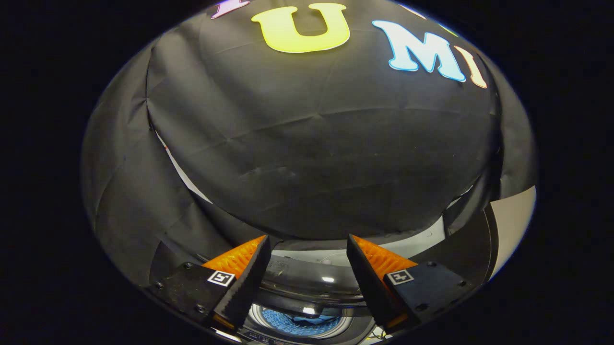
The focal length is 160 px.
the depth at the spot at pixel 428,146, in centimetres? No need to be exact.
About 50 centimetres.

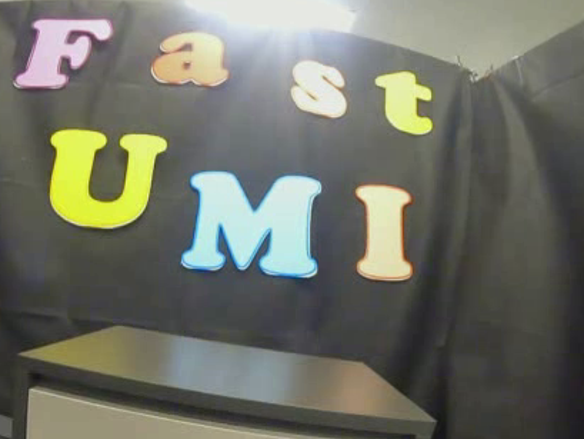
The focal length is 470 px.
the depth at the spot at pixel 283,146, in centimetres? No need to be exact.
About 115 centimetres.

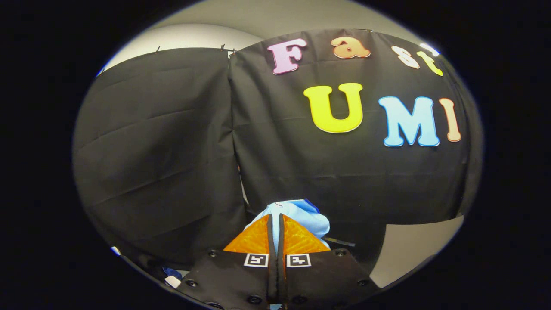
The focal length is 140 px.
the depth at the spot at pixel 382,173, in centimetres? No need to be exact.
About 63 centimetres.

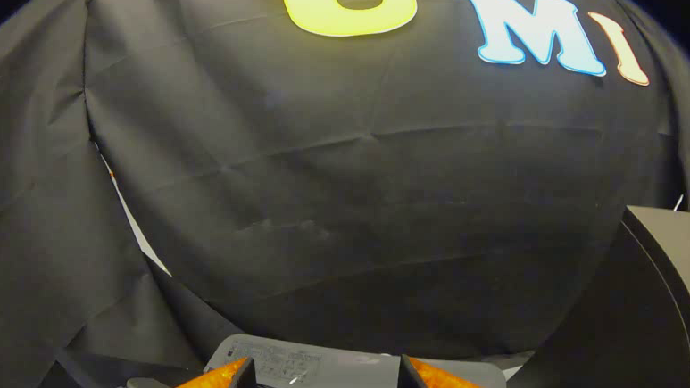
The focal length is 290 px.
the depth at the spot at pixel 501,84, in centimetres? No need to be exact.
About 42 centimetres.

